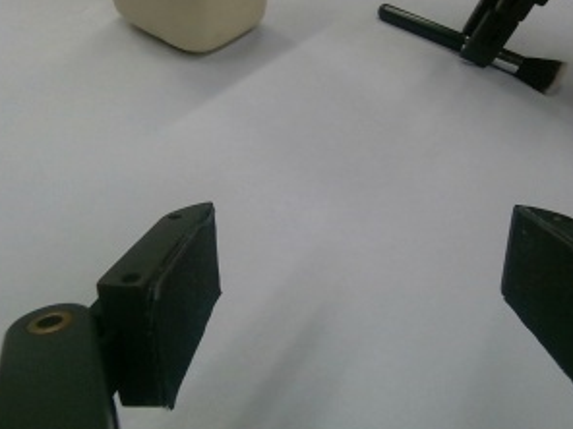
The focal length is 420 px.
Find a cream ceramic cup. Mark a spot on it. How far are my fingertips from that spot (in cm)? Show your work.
Where the fingertips would meet: at (357, 250), depth ≈ 11.2 cm
Cream ceramic cup: at (198, 22), depth ≈ 24.3 cm
Ahead = object depth - fingertip depth = 24.3 - 11.2 = 13.1 cm
Right of the fingertips ≈ -8.0 cm
Down from the fingertips ≈ -12.5 cm
Distance = sqrt(ahead^2 + right^2 + down^2) = sqrt(13.1^2 + (-8.0)^2 + (-12.5)^2) = 19.8 cm
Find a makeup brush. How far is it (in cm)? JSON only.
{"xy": [541, 72], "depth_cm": 30.2}
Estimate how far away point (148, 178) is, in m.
0.20
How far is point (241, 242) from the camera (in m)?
0.19
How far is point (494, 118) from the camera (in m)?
0.28
